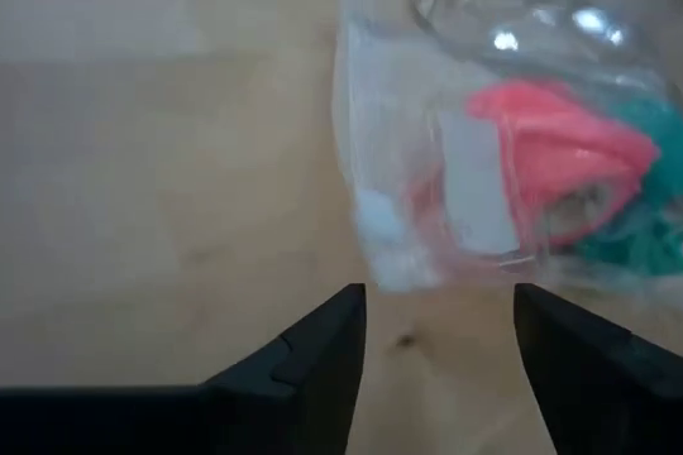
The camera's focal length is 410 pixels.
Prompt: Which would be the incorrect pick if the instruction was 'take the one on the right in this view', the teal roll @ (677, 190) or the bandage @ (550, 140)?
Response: the bandage

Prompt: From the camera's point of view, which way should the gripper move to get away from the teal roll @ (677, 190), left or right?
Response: left

